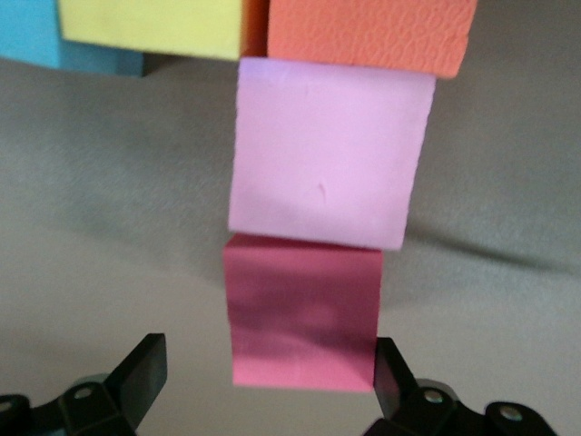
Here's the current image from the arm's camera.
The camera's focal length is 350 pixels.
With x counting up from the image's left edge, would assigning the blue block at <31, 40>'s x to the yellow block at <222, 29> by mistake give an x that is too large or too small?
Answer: too small
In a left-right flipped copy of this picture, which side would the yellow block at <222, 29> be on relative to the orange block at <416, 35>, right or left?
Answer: right
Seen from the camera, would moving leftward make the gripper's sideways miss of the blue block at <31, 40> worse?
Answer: no
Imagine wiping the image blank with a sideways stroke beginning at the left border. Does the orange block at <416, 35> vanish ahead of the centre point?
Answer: no
